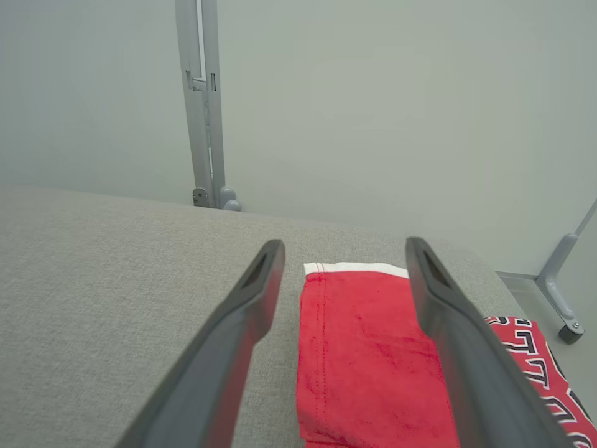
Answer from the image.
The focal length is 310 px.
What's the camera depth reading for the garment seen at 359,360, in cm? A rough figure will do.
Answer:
Measured from the camera, the garment seen at 359,360 is 20 centimetres away.
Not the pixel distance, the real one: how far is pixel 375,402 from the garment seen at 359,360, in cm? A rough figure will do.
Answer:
A straight line from pixel 375,402 to the garment seen at 359,360 would be 3 centimetres long.
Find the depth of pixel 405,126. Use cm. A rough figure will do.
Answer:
Pixel 405,126 lies at roughly 67 centimetres from the camera.
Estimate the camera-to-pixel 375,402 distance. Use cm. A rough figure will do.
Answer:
Seen from the camera, pixel 375,402 lies at a depth of 18 centimetres.
